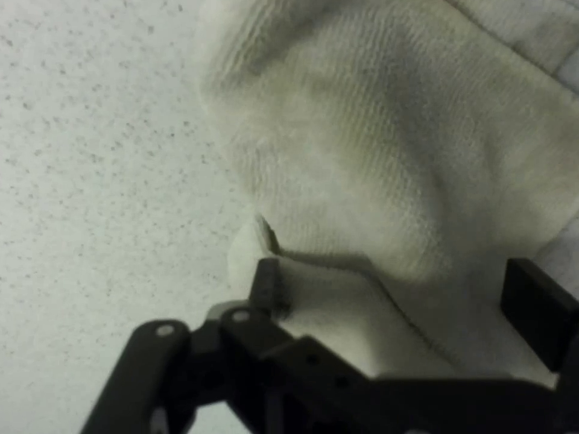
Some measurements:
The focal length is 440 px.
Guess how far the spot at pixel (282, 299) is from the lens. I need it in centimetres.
16.2

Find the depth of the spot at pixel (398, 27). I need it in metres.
0.134

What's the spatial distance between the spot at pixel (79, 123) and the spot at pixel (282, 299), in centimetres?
11.0

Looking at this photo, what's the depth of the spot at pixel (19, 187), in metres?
0.207

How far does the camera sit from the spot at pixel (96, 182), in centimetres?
19.9

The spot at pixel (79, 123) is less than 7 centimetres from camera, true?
No

